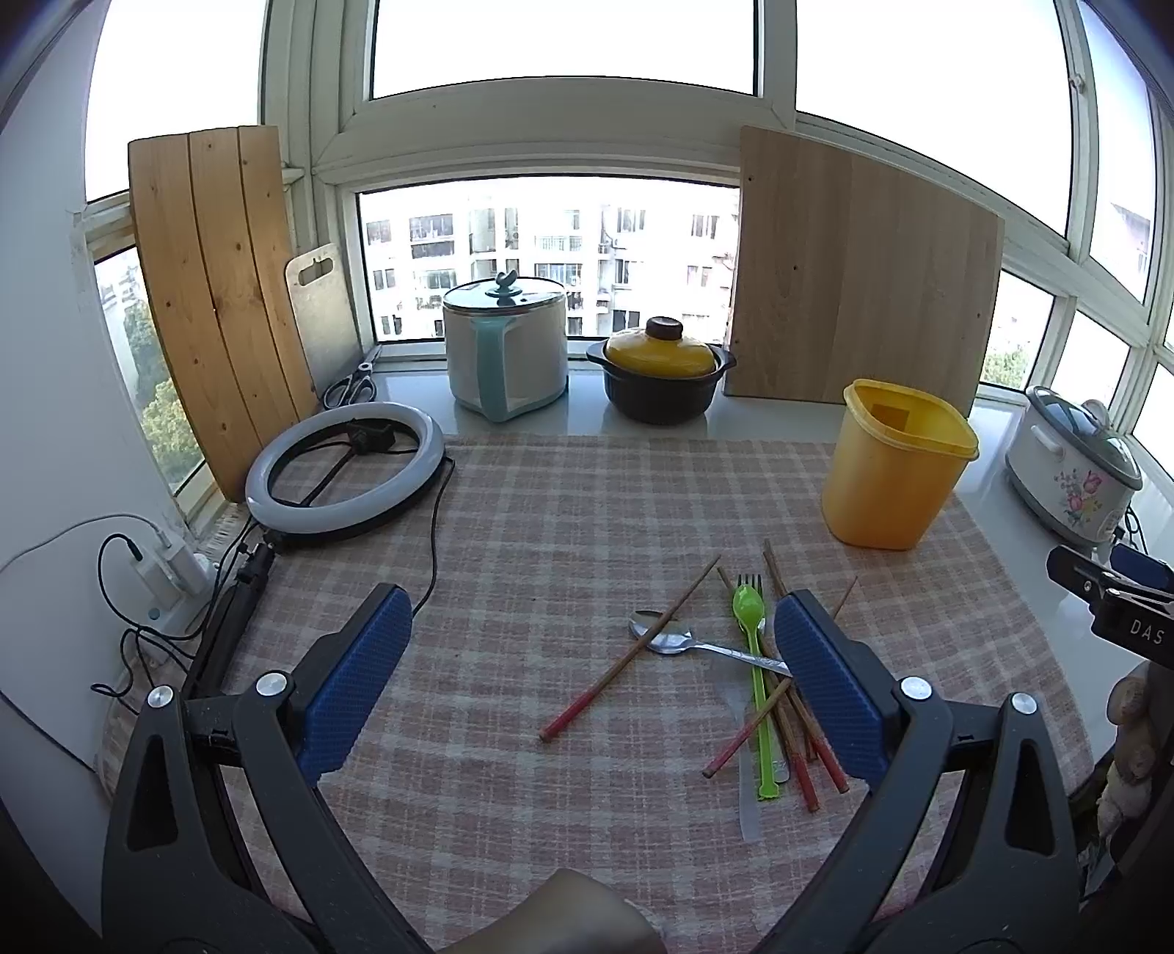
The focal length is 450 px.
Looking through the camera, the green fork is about 326 mm away.
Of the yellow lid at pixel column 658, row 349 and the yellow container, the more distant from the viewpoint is the yellow lid.
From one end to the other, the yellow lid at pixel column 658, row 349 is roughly 139 mm.
